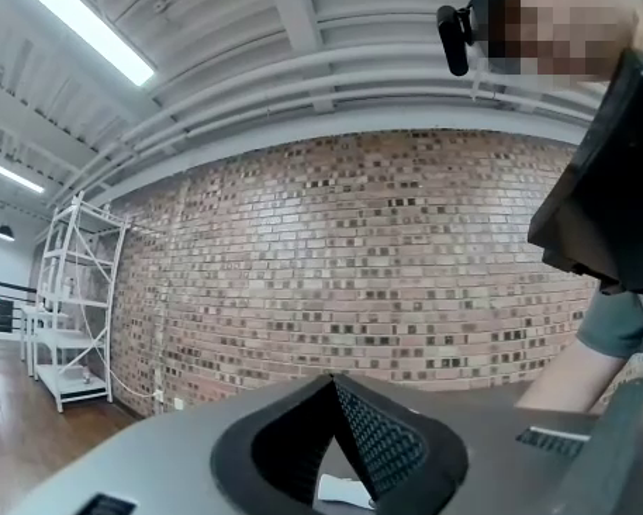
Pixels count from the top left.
the spot at pixel (457, 208) camera distance:
110.3cm.
proximity winner the spot at pixel (314, 137) vs the spot at pixel (476, 387):
The spot at pixel (476, 387).
the spot at pixel (145, 338)/the spot at pixel (448, 277) farther from lens:
The spot at pixel (145, 338).
sensor-to-spot at pixel (245, 374) distance:
115.8cm.
camera-to-spot at pixel (503, 386) distance:
79.0cm.
